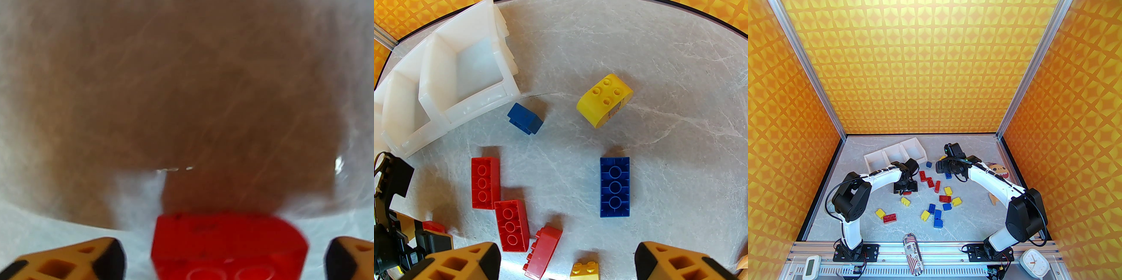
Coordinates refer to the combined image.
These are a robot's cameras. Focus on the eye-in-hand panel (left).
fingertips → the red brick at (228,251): 1.6 cm
